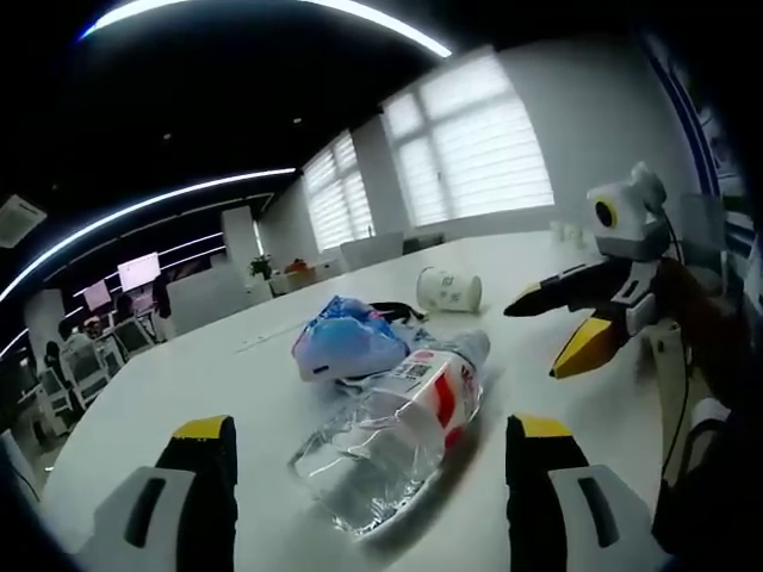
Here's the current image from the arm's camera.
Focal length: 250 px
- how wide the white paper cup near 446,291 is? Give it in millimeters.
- About 58 mm.
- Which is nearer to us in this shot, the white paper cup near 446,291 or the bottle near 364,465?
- The bottle.
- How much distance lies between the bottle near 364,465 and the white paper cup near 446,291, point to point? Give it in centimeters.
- About 29.8 cm.
